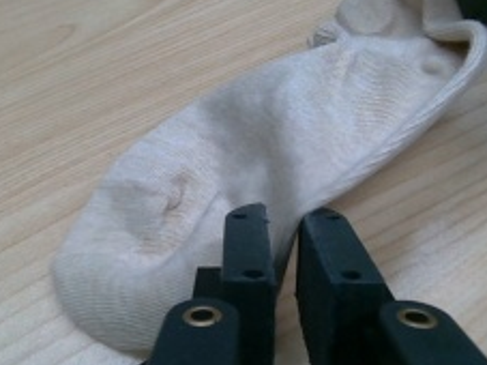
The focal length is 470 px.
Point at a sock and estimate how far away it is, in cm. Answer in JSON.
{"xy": [286, 129], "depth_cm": 11.1}
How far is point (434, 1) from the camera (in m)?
0.127
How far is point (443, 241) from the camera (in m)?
0.136
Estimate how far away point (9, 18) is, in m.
0.220
